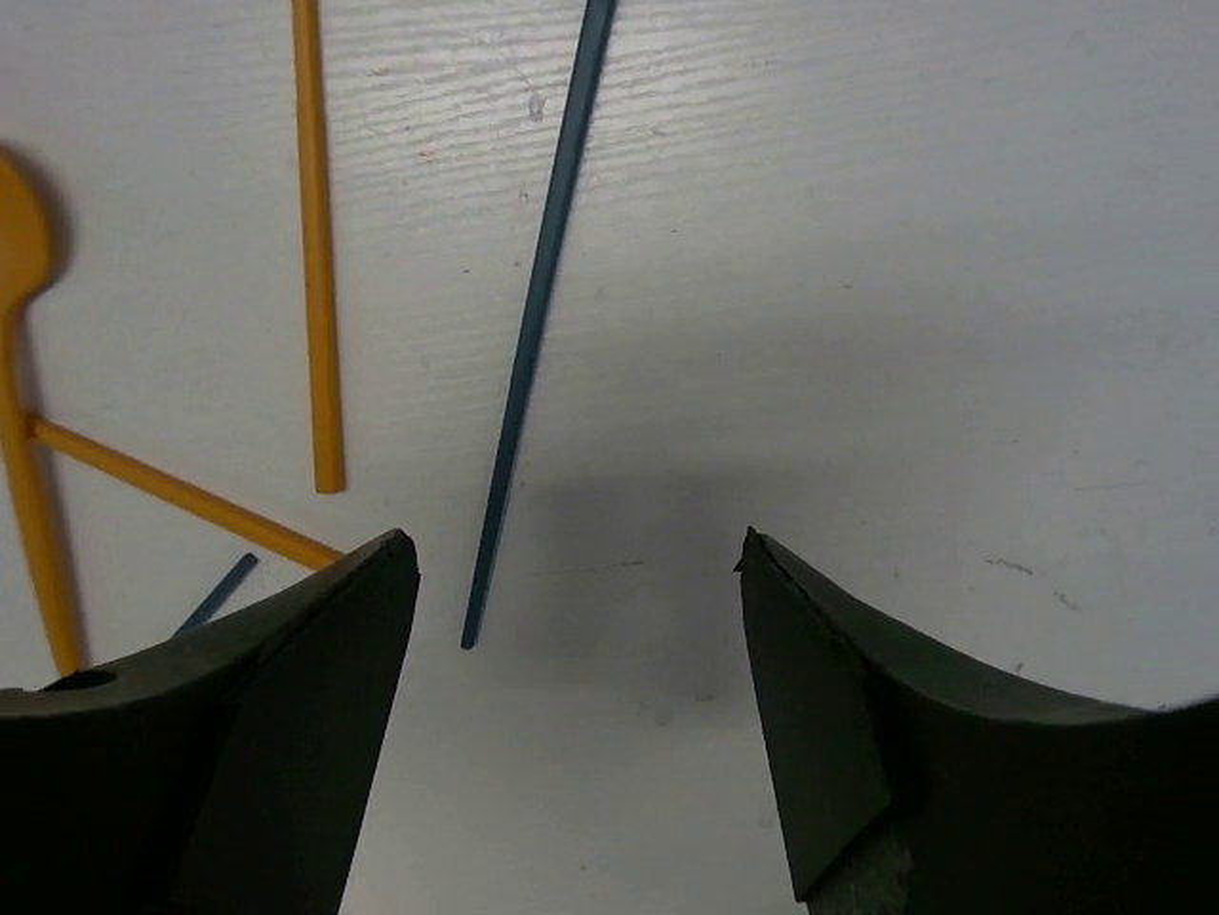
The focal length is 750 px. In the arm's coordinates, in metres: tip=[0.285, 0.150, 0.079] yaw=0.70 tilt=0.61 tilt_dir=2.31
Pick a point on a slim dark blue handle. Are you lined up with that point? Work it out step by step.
Slim dark blue handle: pixel (543, 286)
Where the gripper would land if lowered straight down: (595, 460)
Offset right in the picture: about -0.014 m
Offset up in the picture: about 0.048 m
Picture right, in the arm's axes = (cos(yaw), sin(yaw)) = (cos(0.70), sin(0.70)) = (0.765, 0.644)
Picture up, in the arm's axes = (-sin(yaw), cos(yaw)) = (-0.644, 0.765)
Move = offset right * picture right + offset up * picture up = -0.014 * (0.765, 0.644) + 0.048 * (-0.644, 0.765) = (-0.042, 0.028) m
New position = tip + move = (0.285, 0.150) + (-0.042, 0.028) = (0.243, 0.178) m
Length of the move = sqrt((-0.042)^2 + 0.028^2) = 0.050 m
Lined up (within 0.02 m)? 0.050 >= 0.02, so no
